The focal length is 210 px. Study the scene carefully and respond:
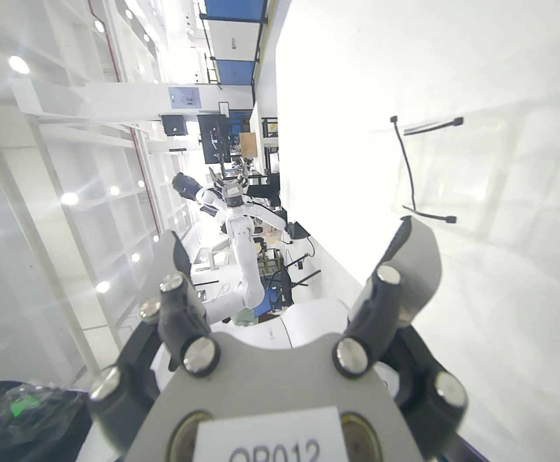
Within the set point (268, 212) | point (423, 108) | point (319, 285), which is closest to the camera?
point (423, 108)

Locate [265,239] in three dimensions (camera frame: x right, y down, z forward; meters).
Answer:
(-0.290, 0.321, 3.453)

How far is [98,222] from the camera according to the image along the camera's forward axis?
132.45 inches

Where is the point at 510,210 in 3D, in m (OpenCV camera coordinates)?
(0.153, -0.006, 0.133)

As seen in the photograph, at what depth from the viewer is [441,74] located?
166 mm

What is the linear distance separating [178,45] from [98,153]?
2929 millimetres

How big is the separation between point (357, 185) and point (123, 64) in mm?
5787

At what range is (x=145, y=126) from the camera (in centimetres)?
445.6

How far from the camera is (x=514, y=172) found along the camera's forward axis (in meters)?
0.129

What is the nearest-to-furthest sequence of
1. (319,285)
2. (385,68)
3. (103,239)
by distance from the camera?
(385,68) < (319,285) < (103,239)

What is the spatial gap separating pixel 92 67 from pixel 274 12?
3.383 meters

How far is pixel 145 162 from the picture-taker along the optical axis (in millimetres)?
4452

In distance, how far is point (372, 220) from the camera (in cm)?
27.3

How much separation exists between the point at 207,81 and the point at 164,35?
1.212 m

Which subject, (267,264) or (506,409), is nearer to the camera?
(506,409)

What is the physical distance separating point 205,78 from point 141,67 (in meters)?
1.371

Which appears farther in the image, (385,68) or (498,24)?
(385,68)

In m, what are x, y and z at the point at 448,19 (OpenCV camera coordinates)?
(0.131, -0.161, 0.156)

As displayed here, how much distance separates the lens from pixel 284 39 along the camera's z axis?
573mm

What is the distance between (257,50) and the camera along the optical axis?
373.7 centimetres

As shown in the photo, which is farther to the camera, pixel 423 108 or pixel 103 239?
pixel 103 239

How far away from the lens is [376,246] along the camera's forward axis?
274 millimetres

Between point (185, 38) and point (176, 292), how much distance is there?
6.106 metres
